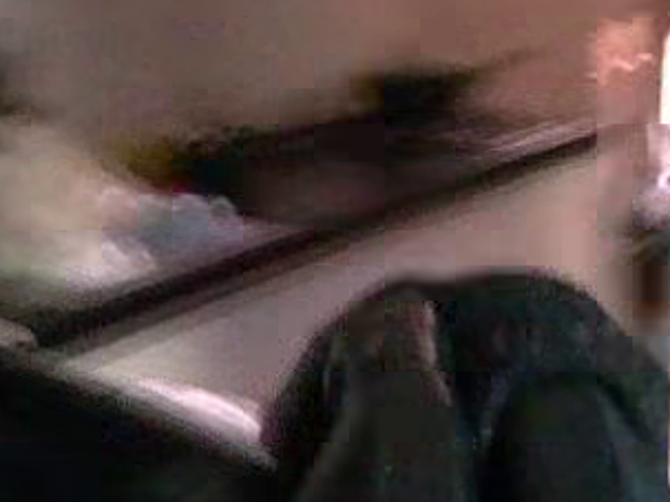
Q1. What is the true 3D distance from the spot at pixel [127, 213] to the spot at pixel [87, 189]?
A1. Approximately 1.8 inches.

Q2. How far from the camera would you say the spot at pixel [487, 485] is?
A2. Approximately 2.7 inches.

Q3. Between the spot at pixel [127, 213] and the spot at pixel [573, 394], what's closest to the camera?
A3. The spot at pixel [573, 394].

Q4. Any idea how far the spot at pixel [551, 392] is from the spot at pixel [527, 348]?
A4. Approximately 0.2 inches.

Q5. Camera-to-spot at pixel [551, 392] range?
A5. Approximately 2.8 inches.

Q6. Please verify whether the lens is less than 47 inches from the spot at pixel [87, 189].
A6. Yes.

